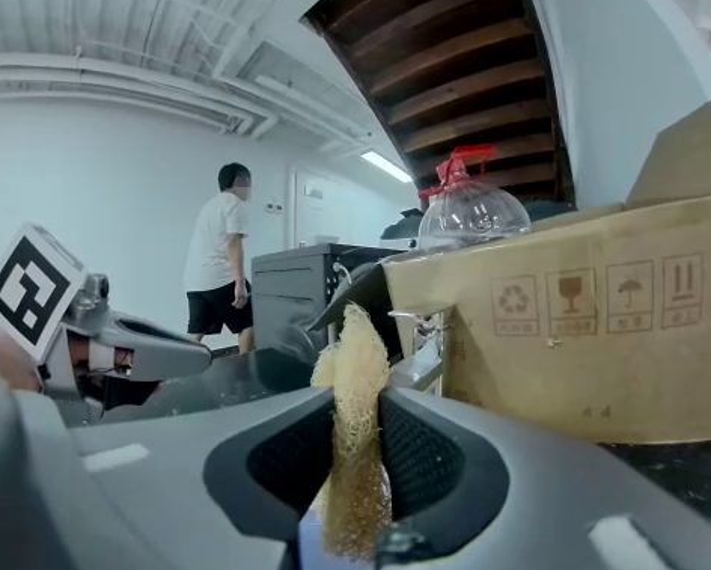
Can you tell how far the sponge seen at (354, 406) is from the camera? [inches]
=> 3.8
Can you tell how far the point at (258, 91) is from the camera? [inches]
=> 56.6
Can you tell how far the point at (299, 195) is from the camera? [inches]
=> 103.0
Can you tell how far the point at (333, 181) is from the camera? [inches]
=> 118.5
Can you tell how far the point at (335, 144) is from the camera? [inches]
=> 100.3
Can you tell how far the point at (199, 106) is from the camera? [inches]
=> 58.0
